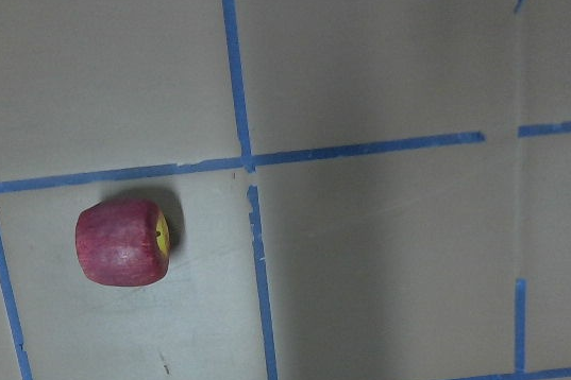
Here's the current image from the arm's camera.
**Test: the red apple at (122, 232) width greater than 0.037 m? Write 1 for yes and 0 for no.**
1

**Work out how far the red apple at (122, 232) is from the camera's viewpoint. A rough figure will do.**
approximately 39 cm

